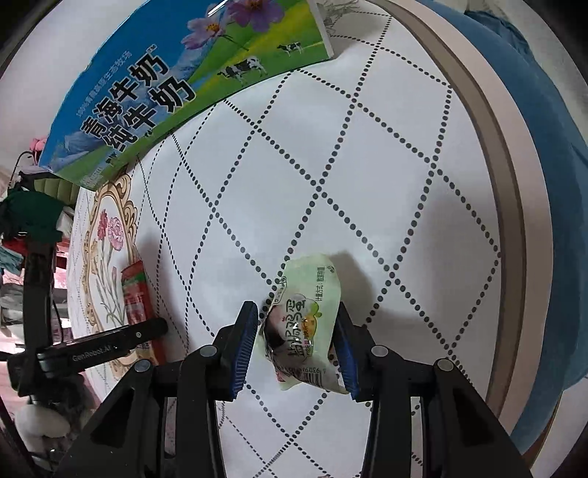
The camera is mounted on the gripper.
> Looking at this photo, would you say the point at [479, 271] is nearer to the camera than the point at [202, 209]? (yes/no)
Yes.
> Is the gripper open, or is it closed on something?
The gripper is closed on a small packet.
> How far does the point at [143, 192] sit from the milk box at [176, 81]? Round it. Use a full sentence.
The distance separating the milk box at [176, 81] and the point at [143, 192] is roughly 12 centimeters.
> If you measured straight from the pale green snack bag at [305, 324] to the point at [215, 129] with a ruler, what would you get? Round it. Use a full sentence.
The direct distance between the pale green snack bag at [305, 324] and the point at [215, 129] works out to 17 centimeters.
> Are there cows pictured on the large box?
Yes, there are.
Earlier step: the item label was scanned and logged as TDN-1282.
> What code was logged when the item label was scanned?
The logged code was TDN-1282.
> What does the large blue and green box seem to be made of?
It seems to be made of cardboard.
